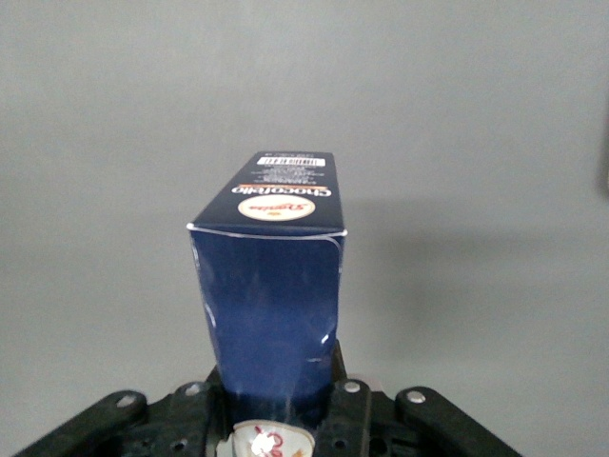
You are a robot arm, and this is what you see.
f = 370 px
Question: closer to camera: the box at pixel (271, 305) or pixel (422, 139)?
Answer: box at pixel (271, 305)

Question: Find the distance between pixel (188, 408) and the camera. Give it in cm. Leave out the unit.
Answer: 10.5

Question: Given pixel (457, 421) and pixel (410, 287), return the one closer to the camera.
Answer: pixel (457, 421)

Question: Estimate the distance from the camera to pixel (426, 109). Give it in cm. Leave out the unit.
Answer: 35.7

